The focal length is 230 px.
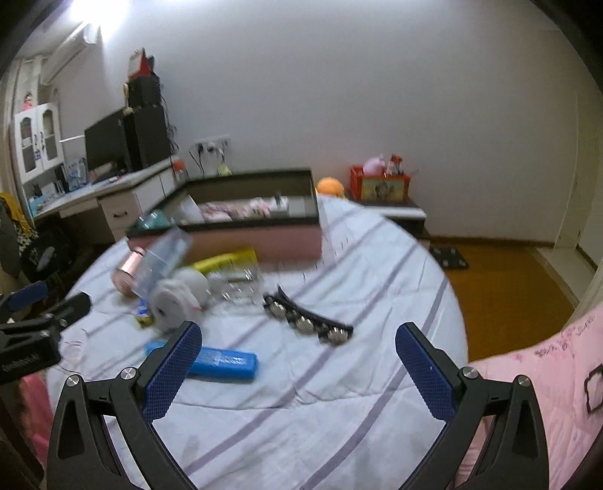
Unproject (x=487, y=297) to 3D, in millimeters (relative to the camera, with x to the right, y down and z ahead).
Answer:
(1179, 244, 1062)

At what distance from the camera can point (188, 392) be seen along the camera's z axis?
5.66 inches

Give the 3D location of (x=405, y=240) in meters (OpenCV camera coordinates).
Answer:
(0.155, -0.025, 0.306)

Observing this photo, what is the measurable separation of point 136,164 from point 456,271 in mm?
2080

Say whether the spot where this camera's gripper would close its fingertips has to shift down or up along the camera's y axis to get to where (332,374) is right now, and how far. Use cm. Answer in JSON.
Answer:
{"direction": "down", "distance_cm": 5.0}

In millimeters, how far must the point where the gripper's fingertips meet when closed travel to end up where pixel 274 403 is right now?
68

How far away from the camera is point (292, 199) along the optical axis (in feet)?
1.46

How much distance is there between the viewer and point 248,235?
26.6cm

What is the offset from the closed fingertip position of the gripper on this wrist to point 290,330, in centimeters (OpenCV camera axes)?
(-0.6, 2.6, 6.8)

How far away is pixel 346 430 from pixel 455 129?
1.70 metres

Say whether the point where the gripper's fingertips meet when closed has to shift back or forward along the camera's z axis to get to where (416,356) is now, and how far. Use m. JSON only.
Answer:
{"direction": "back", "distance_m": 0.046}

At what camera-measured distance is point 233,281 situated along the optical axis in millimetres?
241

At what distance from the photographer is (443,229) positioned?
59.57 inches

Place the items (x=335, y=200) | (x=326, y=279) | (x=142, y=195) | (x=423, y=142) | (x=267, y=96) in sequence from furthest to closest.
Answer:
(x=423, y=142) > (x=267, y=96) > (x=142, y=195) > (x=335, y=200) > (x=326, y=279)

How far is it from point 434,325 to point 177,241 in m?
0.28

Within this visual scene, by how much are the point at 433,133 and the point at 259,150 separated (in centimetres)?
111.4

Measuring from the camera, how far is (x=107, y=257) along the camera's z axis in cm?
31.4

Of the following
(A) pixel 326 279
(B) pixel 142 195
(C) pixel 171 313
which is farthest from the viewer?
(B) pixel 142 195

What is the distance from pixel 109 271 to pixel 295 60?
1.35 m

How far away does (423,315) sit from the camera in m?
0.19

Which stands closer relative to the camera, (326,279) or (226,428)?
(226,428)

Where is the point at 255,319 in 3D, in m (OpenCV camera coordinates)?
(-0.038, 0.057, 0.209)

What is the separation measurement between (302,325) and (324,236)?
0.16 m

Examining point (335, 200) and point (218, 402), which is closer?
point (218, 402)

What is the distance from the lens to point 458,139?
1.12 metres

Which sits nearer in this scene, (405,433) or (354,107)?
(405,433)

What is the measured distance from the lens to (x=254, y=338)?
0.627 ft
